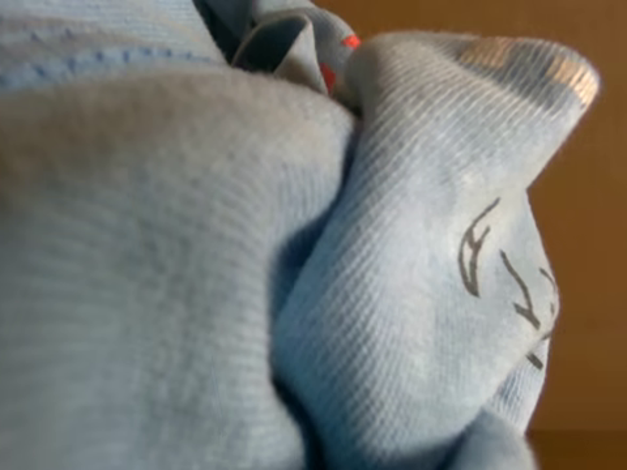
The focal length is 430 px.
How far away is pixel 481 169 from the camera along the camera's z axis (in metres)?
0.074

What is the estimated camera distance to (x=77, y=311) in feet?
0.174

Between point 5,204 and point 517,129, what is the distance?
0.077 m

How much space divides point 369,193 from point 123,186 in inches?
1.41

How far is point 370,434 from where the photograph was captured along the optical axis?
62mm

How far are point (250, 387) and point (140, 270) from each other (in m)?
0.023

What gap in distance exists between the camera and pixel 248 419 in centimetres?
6.0

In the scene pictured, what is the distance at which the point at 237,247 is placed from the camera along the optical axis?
6.0 cm

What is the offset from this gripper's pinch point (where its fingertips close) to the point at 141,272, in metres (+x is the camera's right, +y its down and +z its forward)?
(-0.018, -0.029, -0.039)

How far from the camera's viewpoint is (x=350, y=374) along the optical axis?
64mm

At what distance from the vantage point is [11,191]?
5.1cm

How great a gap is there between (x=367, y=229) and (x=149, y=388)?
0.128 feet

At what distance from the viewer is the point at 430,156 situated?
7.0 centimetres

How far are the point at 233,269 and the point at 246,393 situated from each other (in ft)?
0.059

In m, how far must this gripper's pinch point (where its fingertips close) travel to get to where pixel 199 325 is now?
0.044

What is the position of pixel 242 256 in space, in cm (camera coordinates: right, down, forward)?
(-1.0, 0.3, 6.1)

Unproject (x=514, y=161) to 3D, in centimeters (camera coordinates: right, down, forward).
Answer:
(3.4, -1.3, 7.4)

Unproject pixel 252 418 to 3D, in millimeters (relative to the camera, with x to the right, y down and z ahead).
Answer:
(-9, 26, 60)

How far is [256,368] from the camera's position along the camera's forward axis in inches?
2.43
